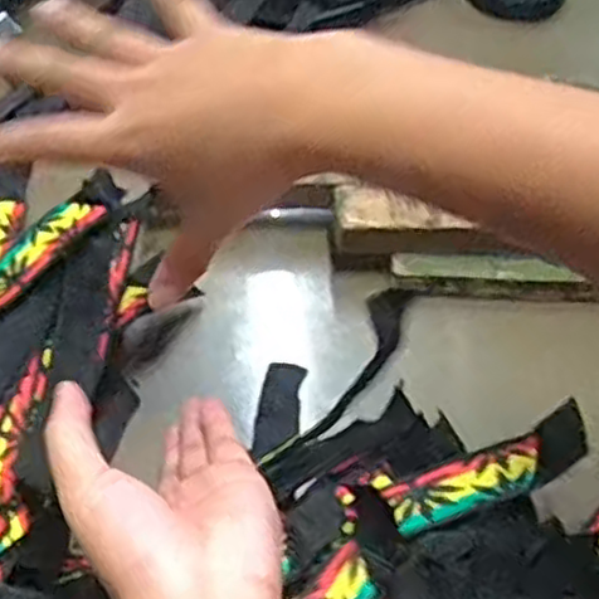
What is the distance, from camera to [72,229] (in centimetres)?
47.9

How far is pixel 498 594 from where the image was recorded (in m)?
0.365

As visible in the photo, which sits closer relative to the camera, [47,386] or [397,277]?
[47,386]

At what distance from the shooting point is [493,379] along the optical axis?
0.495 metres

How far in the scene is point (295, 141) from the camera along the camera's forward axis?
0.313 m

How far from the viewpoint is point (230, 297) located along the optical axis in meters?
0.533

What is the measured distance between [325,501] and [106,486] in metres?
0.119

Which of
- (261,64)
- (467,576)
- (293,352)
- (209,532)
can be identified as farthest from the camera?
(293,352)

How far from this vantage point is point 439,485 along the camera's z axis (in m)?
0.386

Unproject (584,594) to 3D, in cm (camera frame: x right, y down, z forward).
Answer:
(12.4, 12.9, 38.5)

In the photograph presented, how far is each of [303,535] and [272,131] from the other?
0.169 meters

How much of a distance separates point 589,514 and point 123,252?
285 mm

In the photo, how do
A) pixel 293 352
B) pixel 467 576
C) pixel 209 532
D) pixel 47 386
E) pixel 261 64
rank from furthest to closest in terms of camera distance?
pixel 293 352 > pixel 47 386 > pixel 467 576 > pixel 261 64 > pixel 209 532

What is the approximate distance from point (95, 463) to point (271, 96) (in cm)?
14.7

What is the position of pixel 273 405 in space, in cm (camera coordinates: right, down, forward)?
(-1.4, 5.8, 46.9)

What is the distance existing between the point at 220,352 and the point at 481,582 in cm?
20.7

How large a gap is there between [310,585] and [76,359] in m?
0.176

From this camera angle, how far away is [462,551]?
0.368m

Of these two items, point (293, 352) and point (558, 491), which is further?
point (293, 352)

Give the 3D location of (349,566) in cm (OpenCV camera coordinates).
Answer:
(2.0, 11.0, 35.4)

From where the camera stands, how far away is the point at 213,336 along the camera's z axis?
1.687 ft

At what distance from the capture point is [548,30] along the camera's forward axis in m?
0.788

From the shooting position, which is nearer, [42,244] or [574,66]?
[42,244]
